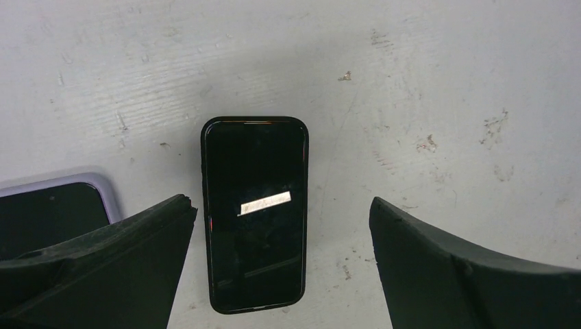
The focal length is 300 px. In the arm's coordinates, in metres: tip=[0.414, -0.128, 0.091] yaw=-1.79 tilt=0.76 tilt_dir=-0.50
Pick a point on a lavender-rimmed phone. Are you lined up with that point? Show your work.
Lavender-rimmed phone: at (55, 212)
Spot straight below the gripper: (259, 176)
Offset right in the picture ~ -0.131 m
Offset up in the picture ~ -0.018 m
Picture right, in the arm's axes = (cos(yaw), sin(yaw)) = (cos(-1.79), sin(-1.79)) = (-0.217, -0.976)
Picture up, in the arm's axes = (-sin(yaw), cos(yaw)) = (0.976, -0.217)
Move = offset right * picture right + offset up * picture up = -0.131 * (-0.217, -0.976) + (-0.018) * (0.976, -0.217) = (0.011, 0.132) m
Target = tip + move = (0.414, -0.128) + (0.011, 0.132) = (0.425, 0.004) m
Distance to move = sqrt(0.011**2 + 0.132**2) = 0.132 m
Lined up (within 0.02 m)? 0.132 >= 0.02, so no
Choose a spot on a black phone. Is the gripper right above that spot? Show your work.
Black phone: at (255, 212)
Spot straight below the gripper: (259, 176)
Offset right in the picture ~ -0.003 m
Offset up in the picture ~ -0.026 m
Picture right, in the arm's axes = (cos(yaw), sin(yaw)) = (cos(-1.79), sin(-1.79)) = (-0.217, -0.976)
Picture up, in the arm's axes = (-sin(yaw), cos(yaw)) = (0.976, -0.217)
Move = offset right * picture right + offset up * picture up = -0.003 * (-0.217, -0.976) + (-0.026) * (0.976, -0.217) = (-0.025, 0.009) m
Target = tip + move = (0.414, -0.128) + (-0.025, 0.009) = (0.389, -0.119) m
Distance to move = sqrt((-0.025)**2 + 0.009**2) = 0.027 m
Lined up (within 0.02 m)? 0.027 >= 0.02, so no
